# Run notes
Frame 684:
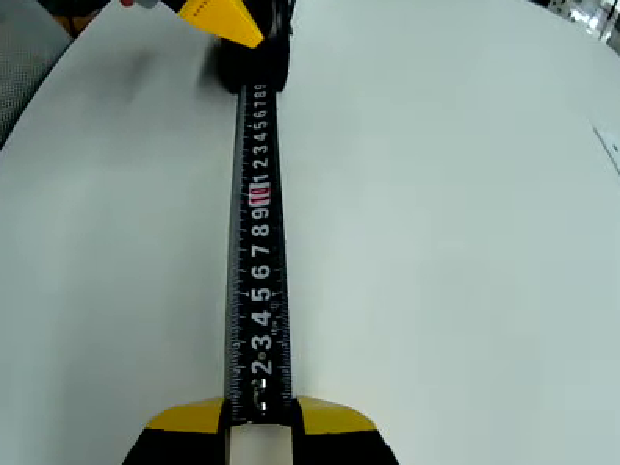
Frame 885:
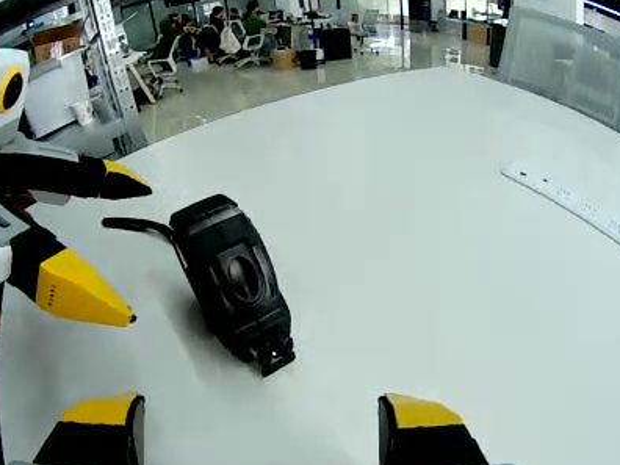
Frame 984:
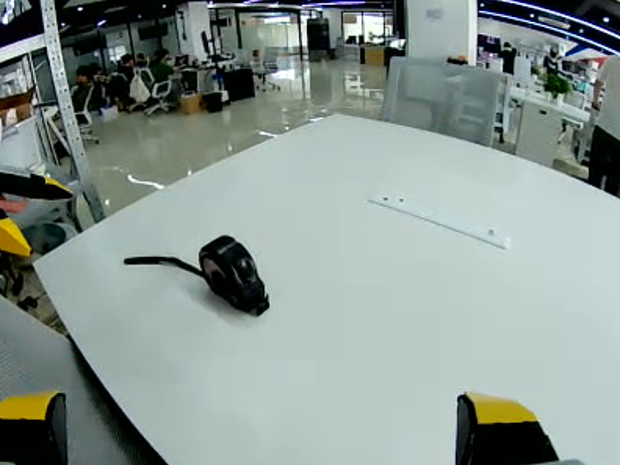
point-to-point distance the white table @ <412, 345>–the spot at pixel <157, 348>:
318mm
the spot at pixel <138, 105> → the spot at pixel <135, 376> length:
5878mm
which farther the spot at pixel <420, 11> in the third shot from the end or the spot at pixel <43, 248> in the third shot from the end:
the spot at pixel <420, 11> in the third shot from the end
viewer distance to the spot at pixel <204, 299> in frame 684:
143mm
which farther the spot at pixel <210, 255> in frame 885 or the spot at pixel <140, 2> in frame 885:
the spot at pixel <140, 2> in frame 885
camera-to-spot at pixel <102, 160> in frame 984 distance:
3279mm
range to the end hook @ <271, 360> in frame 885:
187mm
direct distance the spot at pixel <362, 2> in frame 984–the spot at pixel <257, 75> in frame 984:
2782mm
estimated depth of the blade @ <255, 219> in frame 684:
143mm
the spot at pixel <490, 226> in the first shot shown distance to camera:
177mm
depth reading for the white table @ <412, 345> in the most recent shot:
381mm
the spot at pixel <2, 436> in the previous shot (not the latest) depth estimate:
127mm
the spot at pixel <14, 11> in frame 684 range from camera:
186mm
